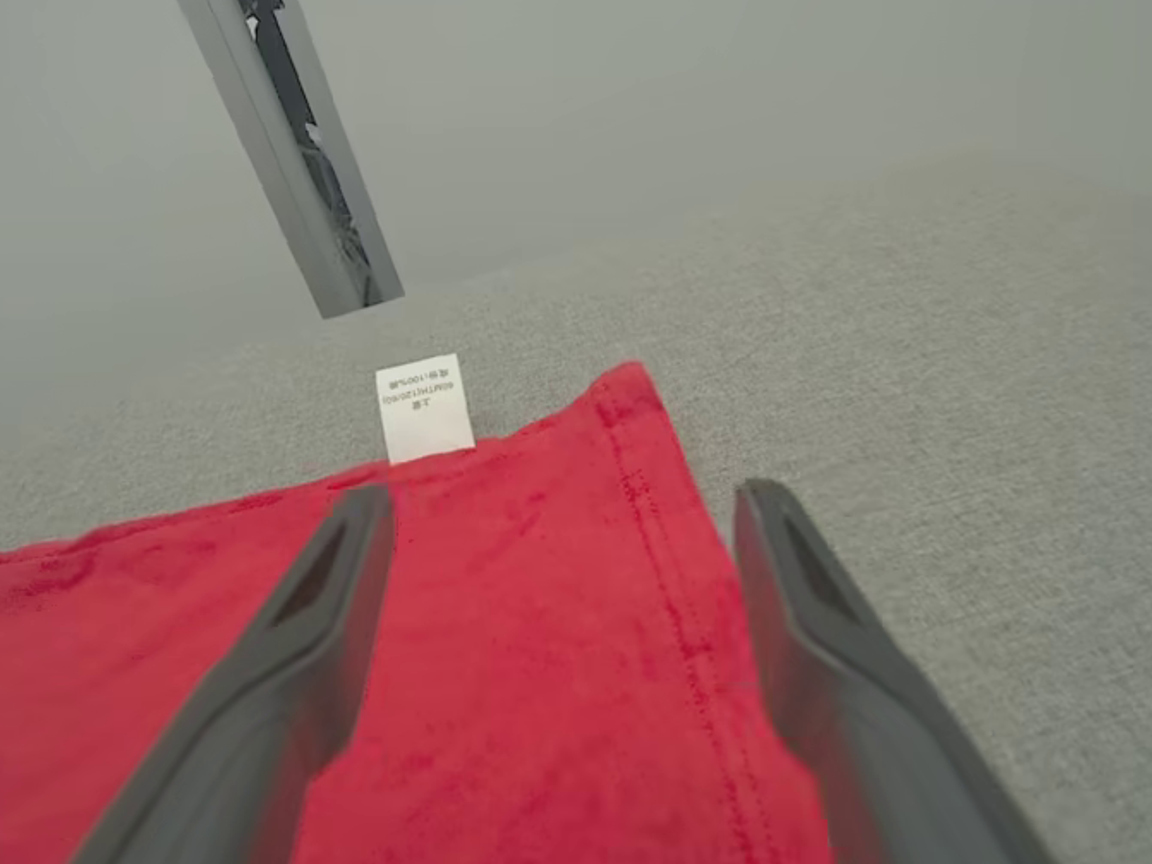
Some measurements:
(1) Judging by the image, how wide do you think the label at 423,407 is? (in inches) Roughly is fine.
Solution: 1
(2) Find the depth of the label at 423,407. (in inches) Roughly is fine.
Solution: 10
